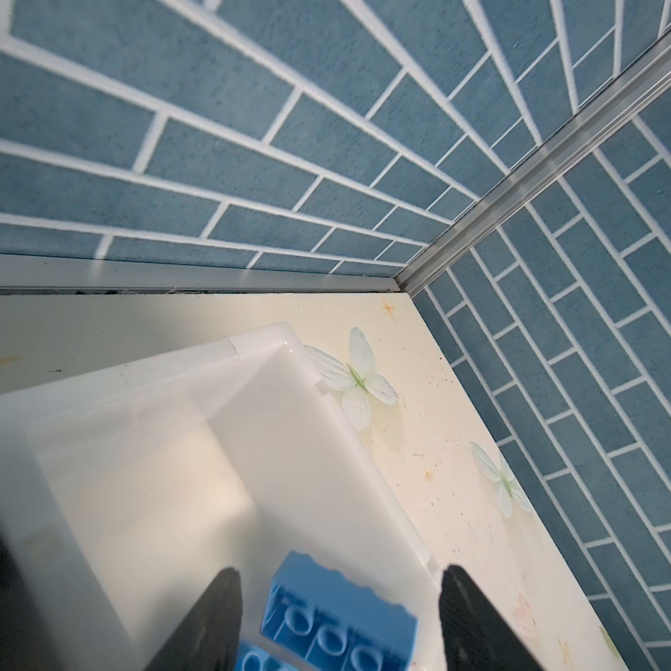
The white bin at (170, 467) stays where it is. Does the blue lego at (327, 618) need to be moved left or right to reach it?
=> Left.
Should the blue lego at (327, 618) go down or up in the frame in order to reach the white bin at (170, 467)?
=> Up.
